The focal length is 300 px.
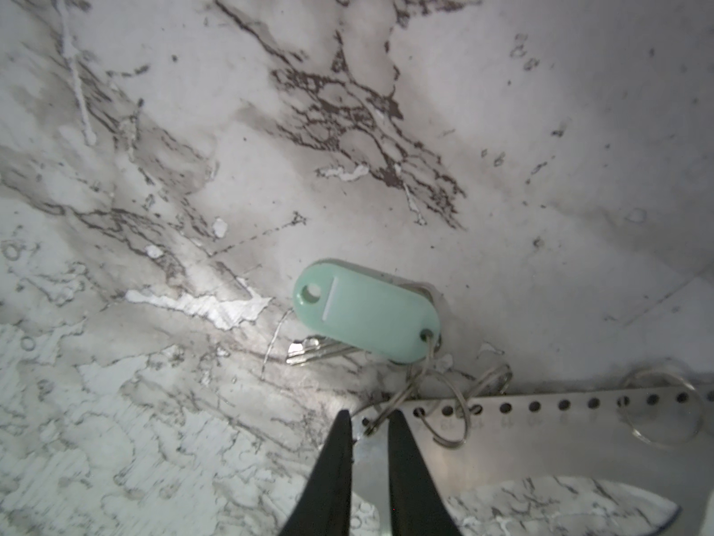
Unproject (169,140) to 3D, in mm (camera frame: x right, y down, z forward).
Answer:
(-57, -37, 93)

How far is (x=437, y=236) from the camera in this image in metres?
0.09

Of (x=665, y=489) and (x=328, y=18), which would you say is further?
(x=665, y=489)

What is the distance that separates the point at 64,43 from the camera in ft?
0.29

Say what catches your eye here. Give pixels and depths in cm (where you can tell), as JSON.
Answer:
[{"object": "keyring", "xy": [639, 435]}, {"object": "table", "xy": [559, 139], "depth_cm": 8.5}, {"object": "keys", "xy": [314, 349], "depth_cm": 10.6}, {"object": "split ring", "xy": [400, 394]}]

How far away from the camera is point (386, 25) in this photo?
82mm

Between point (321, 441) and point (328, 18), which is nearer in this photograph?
point (328, 18)

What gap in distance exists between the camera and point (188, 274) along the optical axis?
103mm

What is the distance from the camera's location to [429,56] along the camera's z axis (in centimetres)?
8.3

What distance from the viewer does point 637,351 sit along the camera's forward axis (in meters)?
0.10

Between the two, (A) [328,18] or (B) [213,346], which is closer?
(A) [328,18]

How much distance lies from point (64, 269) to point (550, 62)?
0.538 ft

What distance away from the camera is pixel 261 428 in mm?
115

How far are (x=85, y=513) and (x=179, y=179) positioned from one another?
0.13 m

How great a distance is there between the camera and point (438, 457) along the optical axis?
113mm

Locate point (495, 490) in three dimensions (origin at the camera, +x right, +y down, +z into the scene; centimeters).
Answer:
(5.3, 7.9, 11.5)

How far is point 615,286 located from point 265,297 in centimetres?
11.6

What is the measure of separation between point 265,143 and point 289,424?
0.302ft
